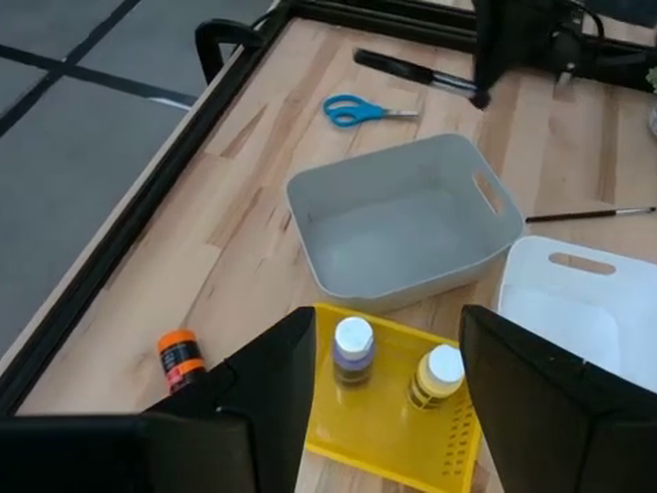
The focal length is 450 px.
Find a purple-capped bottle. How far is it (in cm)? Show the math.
Pixel: (353, 349)
Edges: (331, 351), (374, 351)
Apparent span = 374 − 331 = 43 px
Actual span ≈ 3.1 cm
Distance = focal length × actual span ÷ apparent span = 450 × 3.1 ÷ 43 = 32.4 cm
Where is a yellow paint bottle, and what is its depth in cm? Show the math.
Pixel: (438, 377)
Edges: (417, 370), (458, 387)
Apparent span = √((458 − 417)² + (387 − 370)²) = 44 px
Actual span ≈ 3.2 cm
Distance = focal length × actual span ÷ apparent span = 450 × 3.2 ÷ 44 = 32.7 cm
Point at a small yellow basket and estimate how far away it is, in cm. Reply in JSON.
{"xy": [414, 445], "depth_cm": 37.2}
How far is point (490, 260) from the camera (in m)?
0.405
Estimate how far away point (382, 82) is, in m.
0.613
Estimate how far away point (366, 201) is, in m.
0.495
